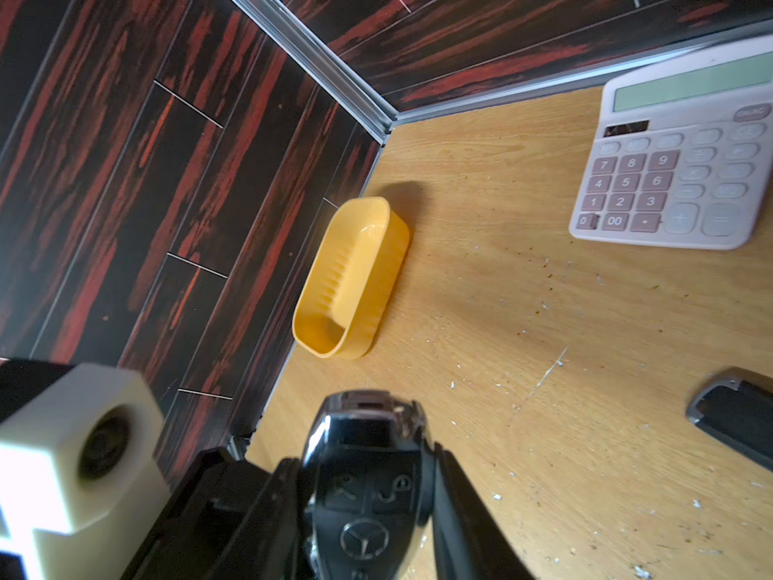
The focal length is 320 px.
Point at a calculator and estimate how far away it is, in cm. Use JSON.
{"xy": [692, 113], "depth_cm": 26.9}
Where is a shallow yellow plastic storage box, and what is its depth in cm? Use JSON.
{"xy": [363, 248], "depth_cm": 58.1}
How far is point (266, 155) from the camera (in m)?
0.621
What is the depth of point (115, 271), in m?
0.537
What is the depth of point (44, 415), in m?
0.079
